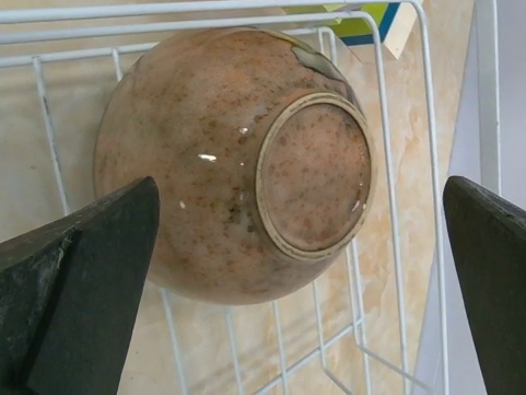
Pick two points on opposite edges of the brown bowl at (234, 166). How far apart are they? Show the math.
Real size ≈ 10.8 cm
Edges: (162, 41), (309, 282)
Size in pixels = sqrt((309 - 162)^2 + (282 - 41)^2) = 282 px
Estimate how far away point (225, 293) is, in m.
0.172
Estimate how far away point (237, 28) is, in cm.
18.0
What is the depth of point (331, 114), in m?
0.167
